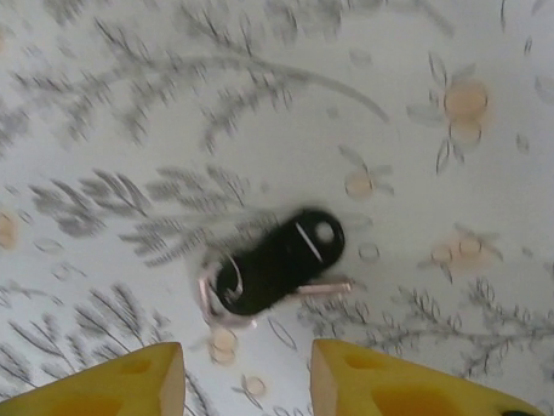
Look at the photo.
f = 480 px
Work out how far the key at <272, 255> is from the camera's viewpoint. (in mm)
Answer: Around 163mm.
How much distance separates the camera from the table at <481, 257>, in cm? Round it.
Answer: The depth is 16cm.
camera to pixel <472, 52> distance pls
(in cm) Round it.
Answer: About 15cm.
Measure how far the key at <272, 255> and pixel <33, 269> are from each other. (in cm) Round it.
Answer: About 10cm apart.
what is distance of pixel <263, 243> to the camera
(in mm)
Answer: Estimated at 165mm.
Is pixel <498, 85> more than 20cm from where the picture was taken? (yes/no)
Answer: No
